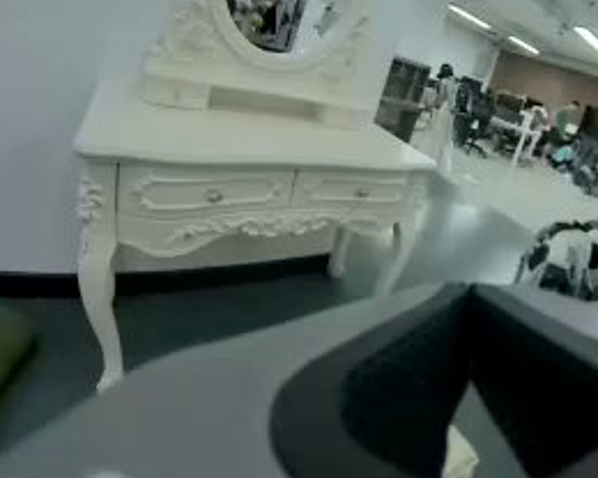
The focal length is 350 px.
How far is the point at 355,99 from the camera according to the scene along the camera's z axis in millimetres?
1242

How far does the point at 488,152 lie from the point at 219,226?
18.112 ft

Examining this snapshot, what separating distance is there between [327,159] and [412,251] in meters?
1.303

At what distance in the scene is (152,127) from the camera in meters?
0.822

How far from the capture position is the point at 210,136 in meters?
0.862

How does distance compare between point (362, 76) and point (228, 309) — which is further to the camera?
point (228, 309)

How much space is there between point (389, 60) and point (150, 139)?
3.003ft

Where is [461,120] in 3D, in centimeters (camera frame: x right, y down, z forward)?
(207.3, -150.6, 407.1)

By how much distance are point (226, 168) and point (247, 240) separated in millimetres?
701

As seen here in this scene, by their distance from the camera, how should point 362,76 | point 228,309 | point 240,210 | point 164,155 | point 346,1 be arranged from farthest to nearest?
point 228,309 → point 362,76 → point 346,1 → point 240,210 → point 164,155

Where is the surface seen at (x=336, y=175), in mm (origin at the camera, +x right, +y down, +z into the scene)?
(97, -167, 955)

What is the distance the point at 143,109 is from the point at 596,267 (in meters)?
2.277

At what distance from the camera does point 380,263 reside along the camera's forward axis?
1882 millimetres

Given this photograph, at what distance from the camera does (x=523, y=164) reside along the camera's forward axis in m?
4.980

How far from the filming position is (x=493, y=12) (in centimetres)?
399.2

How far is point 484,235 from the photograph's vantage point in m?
2.337

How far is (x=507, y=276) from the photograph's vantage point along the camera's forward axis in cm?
190.6

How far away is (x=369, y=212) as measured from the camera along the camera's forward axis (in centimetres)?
106.3

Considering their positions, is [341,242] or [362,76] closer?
[362,76]

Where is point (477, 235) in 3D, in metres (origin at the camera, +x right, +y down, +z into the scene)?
(1.235, 0.035, 2.323)

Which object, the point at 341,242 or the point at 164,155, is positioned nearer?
the point at 164,155

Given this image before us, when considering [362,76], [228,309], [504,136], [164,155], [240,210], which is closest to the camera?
[164,155]

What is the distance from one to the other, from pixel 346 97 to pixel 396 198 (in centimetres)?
44.9
